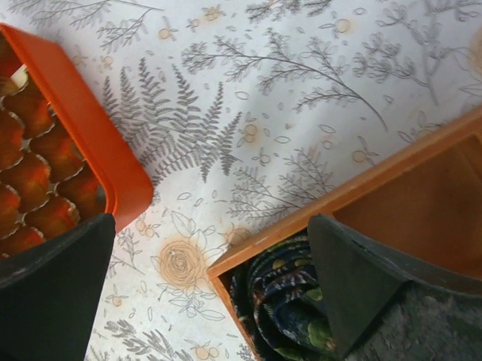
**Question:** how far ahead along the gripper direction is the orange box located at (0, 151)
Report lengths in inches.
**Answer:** 5.1

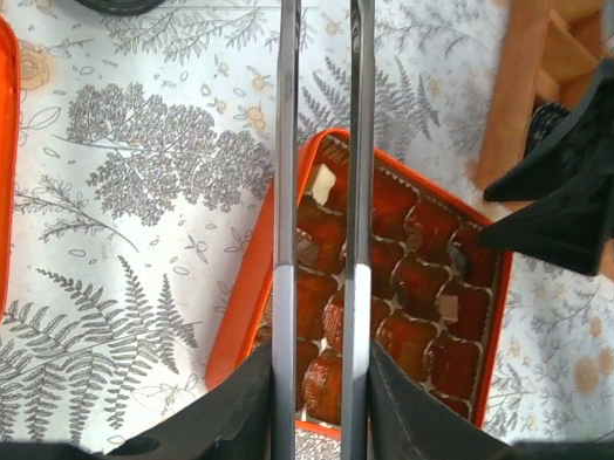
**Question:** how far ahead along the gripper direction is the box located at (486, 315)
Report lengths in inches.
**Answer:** 5.7

